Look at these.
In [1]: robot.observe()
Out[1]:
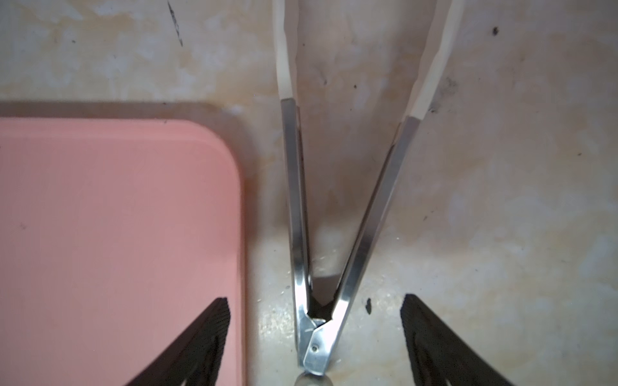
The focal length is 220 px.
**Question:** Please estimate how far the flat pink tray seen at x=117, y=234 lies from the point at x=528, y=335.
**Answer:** 10.2 inches

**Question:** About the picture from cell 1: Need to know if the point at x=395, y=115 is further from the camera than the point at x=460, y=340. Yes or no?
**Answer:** yes

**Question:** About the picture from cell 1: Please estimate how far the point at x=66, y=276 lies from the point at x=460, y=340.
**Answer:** 8.6 inches

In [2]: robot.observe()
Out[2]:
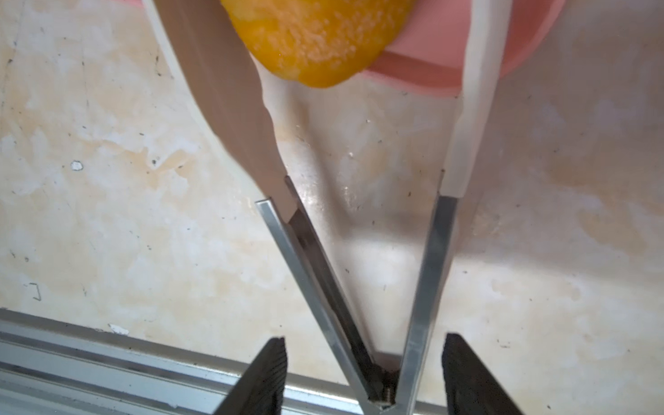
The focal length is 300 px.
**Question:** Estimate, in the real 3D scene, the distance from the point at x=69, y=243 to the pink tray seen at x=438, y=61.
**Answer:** 8.8 inches

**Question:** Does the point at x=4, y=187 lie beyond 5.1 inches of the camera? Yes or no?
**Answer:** yes

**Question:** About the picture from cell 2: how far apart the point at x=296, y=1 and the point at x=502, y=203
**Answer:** 4.0 inches

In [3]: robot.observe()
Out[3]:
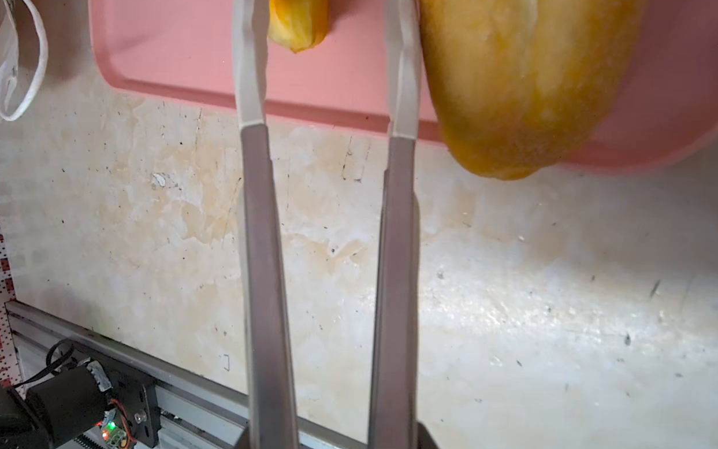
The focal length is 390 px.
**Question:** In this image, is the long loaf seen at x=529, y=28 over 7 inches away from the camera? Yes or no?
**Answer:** no

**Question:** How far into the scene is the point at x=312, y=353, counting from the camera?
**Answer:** 9.7 inches

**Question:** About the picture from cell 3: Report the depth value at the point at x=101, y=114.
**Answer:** 12.9 inches

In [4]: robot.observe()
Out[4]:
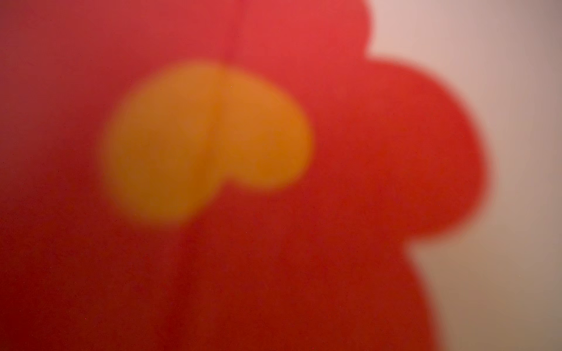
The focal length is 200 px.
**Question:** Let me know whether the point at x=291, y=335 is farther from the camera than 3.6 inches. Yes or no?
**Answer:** no

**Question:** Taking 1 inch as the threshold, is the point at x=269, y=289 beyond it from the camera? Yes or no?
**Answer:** yes

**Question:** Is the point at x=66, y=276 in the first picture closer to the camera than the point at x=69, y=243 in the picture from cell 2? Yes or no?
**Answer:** yes

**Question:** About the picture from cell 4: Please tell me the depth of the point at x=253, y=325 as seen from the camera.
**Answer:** 2.2 inches

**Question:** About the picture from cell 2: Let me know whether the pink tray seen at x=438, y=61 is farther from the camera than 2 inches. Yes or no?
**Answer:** yes

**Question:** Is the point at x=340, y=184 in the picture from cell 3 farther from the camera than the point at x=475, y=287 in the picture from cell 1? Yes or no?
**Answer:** yes

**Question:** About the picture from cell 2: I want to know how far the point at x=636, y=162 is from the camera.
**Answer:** 3.8 inches

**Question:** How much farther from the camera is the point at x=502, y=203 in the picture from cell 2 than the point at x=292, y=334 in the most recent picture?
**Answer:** 2.4 inches

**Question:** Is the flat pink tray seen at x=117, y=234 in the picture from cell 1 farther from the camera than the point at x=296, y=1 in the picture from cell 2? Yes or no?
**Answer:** yes

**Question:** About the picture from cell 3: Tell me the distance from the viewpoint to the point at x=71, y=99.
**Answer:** 13.8 inches

